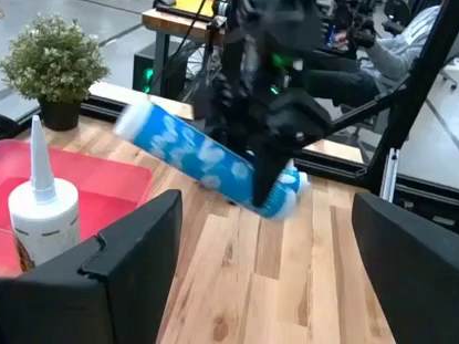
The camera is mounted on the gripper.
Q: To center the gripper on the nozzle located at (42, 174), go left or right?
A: Left
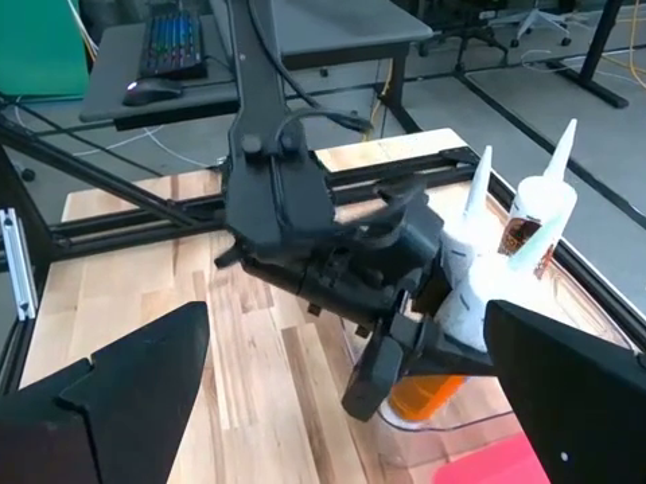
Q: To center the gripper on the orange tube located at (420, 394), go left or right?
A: Right
